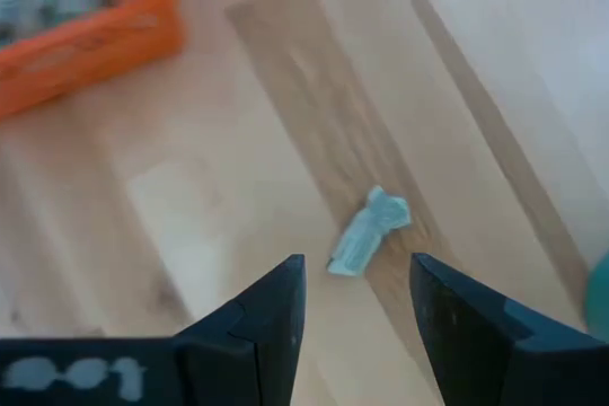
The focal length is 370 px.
How big is the gap between the gripper tips and the orange bin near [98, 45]?
A: 139 millimeters B: 247 millimeters C: 773 millimeters D: 437 millimeters
-> A
